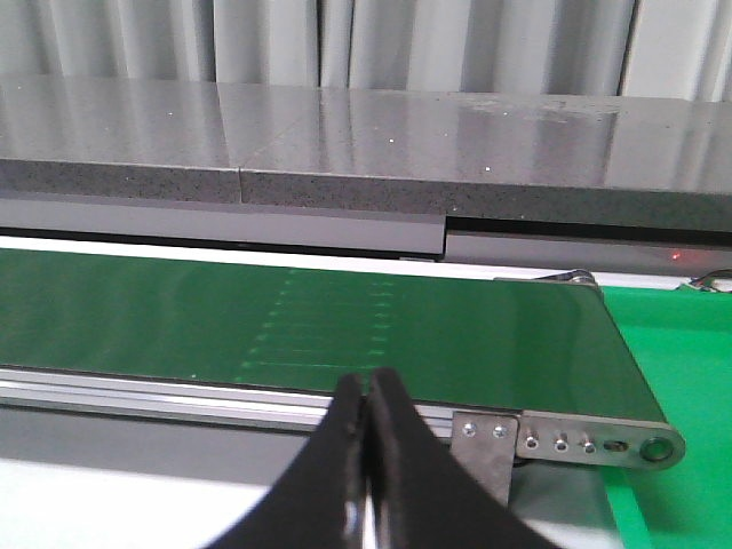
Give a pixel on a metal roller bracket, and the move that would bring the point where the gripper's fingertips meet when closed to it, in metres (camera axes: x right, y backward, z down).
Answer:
[566, 438], offset (0.102, -0.175, 0.059)

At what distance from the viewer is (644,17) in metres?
1.037

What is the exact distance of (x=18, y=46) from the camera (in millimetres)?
1257

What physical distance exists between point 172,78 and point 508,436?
3.892 feet

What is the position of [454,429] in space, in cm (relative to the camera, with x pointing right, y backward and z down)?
(4.9, -30.2, 9.0)

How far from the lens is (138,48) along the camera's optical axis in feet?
4.010

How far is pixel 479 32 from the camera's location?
114.6cm

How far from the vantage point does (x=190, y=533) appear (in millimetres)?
309

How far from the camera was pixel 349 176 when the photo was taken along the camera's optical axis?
1.914ft

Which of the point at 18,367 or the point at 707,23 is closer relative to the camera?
the point at 18,367

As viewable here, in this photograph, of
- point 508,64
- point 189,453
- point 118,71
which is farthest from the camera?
point 118,71

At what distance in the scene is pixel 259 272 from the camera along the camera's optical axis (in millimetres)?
435

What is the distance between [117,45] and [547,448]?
1.276 m

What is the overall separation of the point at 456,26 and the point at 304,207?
27.94 inches

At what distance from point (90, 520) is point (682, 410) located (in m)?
0.389

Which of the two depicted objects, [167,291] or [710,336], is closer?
[167,291]

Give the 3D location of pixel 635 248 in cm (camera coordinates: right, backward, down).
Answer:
(28.8, -59.8, -1.3)

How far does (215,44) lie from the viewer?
119.5cm
